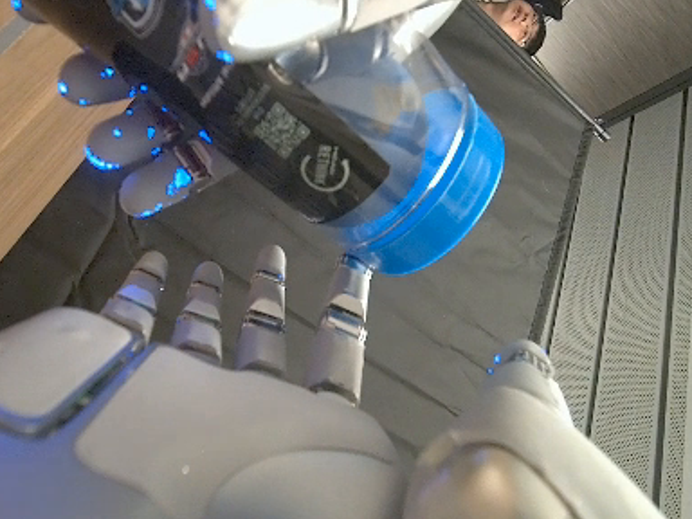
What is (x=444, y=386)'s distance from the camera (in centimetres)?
72.2

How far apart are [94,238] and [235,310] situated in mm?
201

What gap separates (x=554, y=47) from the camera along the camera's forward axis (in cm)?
186.9

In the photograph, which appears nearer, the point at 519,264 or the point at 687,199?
the point at 519,264

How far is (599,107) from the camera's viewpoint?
2.055 metres

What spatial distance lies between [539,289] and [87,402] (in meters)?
0.944

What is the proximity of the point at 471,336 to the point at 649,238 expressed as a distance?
121.1cm

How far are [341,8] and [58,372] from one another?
0.094 meters

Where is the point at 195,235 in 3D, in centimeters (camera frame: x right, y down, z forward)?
(-21.4, -3.2, 54.5)

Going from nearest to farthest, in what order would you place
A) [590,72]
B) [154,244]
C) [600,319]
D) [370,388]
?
[154,244] → [370,388] → [600,319] → [590,72]

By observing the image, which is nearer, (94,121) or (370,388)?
(94,121)

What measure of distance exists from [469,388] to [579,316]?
1.115m

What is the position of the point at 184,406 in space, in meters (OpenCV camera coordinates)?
(-0.027, 0.023, 0.063)

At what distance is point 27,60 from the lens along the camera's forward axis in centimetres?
28.6

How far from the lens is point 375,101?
0.386 feet

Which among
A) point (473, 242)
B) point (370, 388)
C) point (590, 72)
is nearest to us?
point (370, 388)

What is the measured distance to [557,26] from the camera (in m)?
1.787

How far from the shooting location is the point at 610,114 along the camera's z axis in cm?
204.4

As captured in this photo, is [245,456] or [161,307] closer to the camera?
[245,456]

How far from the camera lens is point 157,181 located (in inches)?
5.53

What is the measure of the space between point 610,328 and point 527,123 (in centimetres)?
92.6

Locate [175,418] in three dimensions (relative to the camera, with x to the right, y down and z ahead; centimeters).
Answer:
(-2.7, 2.4, 6.0)

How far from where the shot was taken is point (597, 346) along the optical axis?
1530mm
